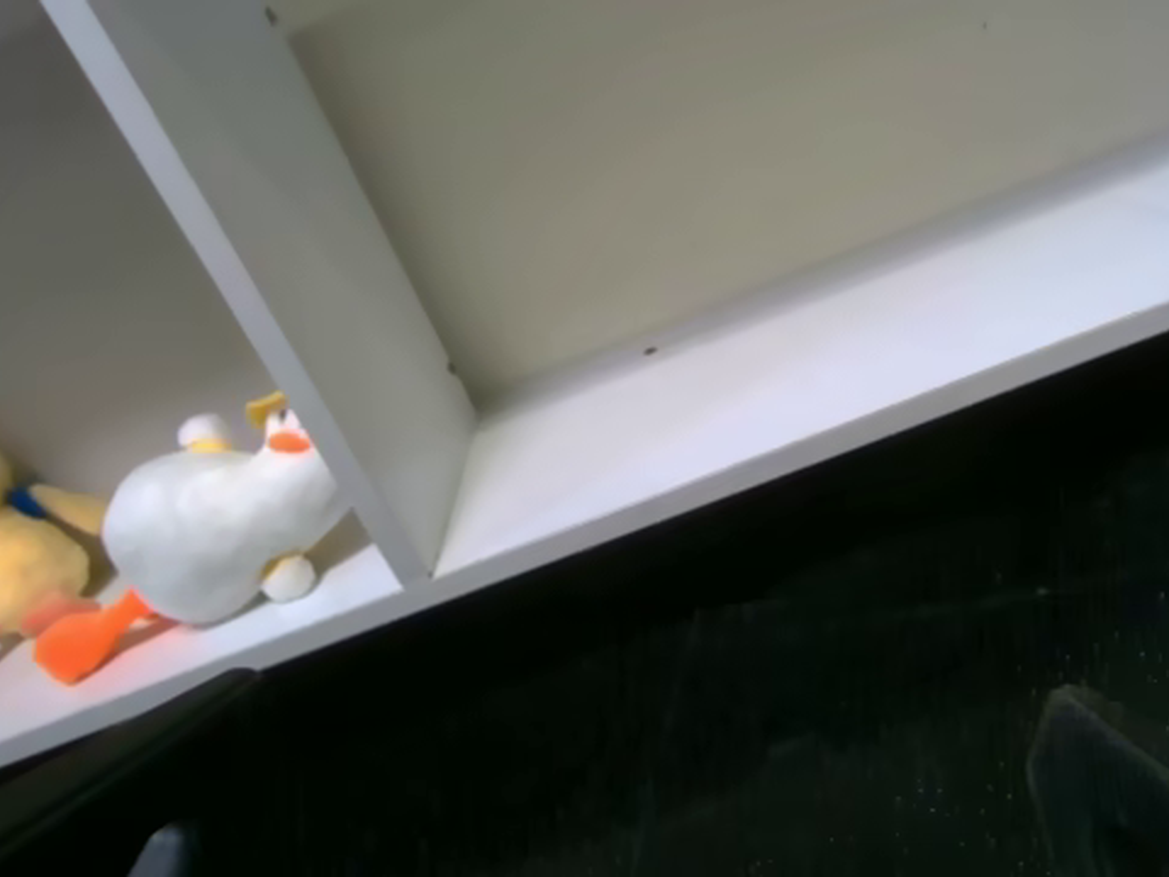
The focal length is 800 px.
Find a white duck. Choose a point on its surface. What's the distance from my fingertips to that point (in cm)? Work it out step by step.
Where the fingertips would meet: pixel (658, 691), depth ≈ 9.9 cm
White duck: pixel (217, 510), depth ≈ 33.9 cm
Forward = object depth - fingertip depth = 33.9 - 9.9 = 24.0 cm
Right of the fingertips ≈ -18.7 cm
Down from the fingertips ≈ -0.3 cm
Distance = √(forward² + right² + down²) = √(24.0² + (-18.7)² + (-0.3)²) = 30.4 cm
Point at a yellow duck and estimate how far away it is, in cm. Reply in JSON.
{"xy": [8, 571], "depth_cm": 40.7}
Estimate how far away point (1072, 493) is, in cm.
36.1
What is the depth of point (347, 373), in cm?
31.3
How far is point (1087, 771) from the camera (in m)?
0.085
